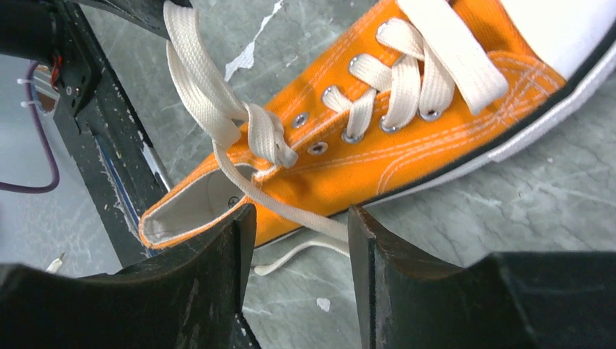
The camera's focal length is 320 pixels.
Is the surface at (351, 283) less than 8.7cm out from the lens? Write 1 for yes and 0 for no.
0
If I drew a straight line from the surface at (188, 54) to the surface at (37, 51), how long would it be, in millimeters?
364mm.
